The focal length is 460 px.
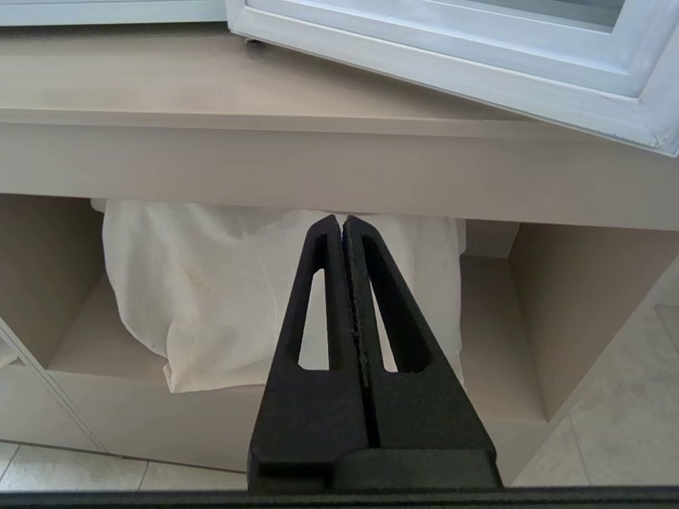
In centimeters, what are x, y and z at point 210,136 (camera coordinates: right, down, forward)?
(-11.4, -10.3, 39.2)

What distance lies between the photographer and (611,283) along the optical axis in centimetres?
60.8

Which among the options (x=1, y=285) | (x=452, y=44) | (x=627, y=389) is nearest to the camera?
(x=452, y=44)

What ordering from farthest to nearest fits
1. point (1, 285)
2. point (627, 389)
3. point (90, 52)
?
point (627, 389)
point (1, 285)
point (90, 52)

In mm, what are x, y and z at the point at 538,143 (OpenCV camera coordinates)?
(158, -89, 382)

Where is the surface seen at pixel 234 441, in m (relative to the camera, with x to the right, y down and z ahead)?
(-0.212, 0.372, 0.894)

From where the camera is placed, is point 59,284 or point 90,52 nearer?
point 90,52

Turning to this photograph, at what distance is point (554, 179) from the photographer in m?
0.410

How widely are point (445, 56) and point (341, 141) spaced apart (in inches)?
3.98

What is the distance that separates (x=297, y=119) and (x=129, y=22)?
256 millimetres

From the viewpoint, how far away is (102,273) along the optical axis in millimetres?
897

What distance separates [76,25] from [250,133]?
0.978 ft

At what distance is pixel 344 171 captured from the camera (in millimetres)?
412

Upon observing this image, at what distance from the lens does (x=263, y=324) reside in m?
0.698

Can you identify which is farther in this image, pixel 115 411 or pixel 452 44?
pixel 115 411

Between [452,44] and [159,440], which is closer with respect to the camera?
[452,44]

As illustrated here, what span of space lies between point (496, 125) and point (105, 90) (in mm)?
337

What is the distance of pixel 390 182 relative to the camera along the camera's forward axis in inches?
16.49

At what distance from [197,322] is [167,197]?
319 millimetres

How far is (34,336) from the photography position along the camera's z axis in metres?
0.723

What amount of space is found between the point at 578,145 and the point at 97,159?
0.421 m

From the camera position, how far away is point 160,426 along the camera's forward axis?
87.8 cm

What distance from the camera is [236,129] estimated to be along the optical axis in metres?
0.380
